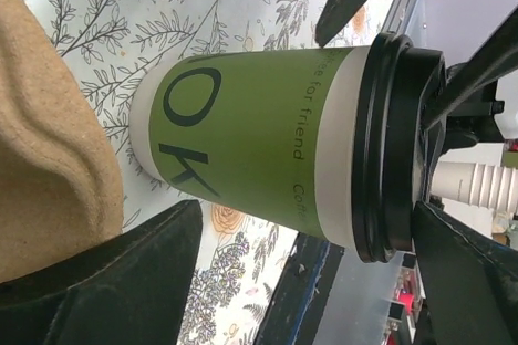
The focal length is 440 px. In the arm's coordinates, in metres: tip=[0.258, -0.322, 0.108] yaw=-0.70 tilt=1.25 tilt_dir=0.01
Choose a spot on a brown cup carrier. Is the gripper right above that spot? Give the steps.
Brown cup carrier: pixel (42, 170)
Going straight down, the gripper lands at: (306, 210)
Offset right in the picture ≈ -0.076 m
Offset up in the picture ≈ 0.029 m
Picture right, in the arm's axes = (cos(yaw), sin(yaw)) = (cos(-0.70), sin(-0.70)) = (0.765, -0.644)
Picture up, in the arm's axes = (-sin(yaw), cos(yaw)) = (0.644, 0.765)
Move = offset right * picture right + offset up * picture up = -0.076 * (0.765, -0.644) + 0.029 * (0.644, 0.765) = (-0.039, 0.071) m
Goal = tip + move = (0.258, -0.322) + (-0.039, 0.071) = (0.219, -0.251) m
Length of the move = sqrt((-0.039)^2 + 0.071^2) = 0.081 m
Lined up (within 0.02 m)? 0.081 >= 0.02, so no
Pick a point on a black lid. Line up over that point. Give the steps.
Black lid: pixel (393, 158)
Going straight down, the gripper lands at: (306, 210)
Offset right in the picture ≈ 0.002 m
Offset up in the picture ≈ 0.020 m
Picture right, in the arm's axes = (cos(yaw), sin(yaw)) = (cos(-0.70), sin(-0.70)) = (0.765, -0.644)
Picture up, in the arm's axes = (-sin(yaw), cos(yaw)) = (0.644, 0.765)
Move = offset right * picture right + offset up * picture up = 0.002 * (0.765, -0.644) + 0.020 * (0.644, 0.765) = (0.014, 0.014) m
Goal = tip + move = (0.258, -0.322) + (0.014, 0.014) = (0.272, -0.308) m
Length of the move = sqrt(0.014^2 + 0.014^2) = 0.01980 m
Already lined up (within 0.02 m)? 0.01980 < 0.02, so yes
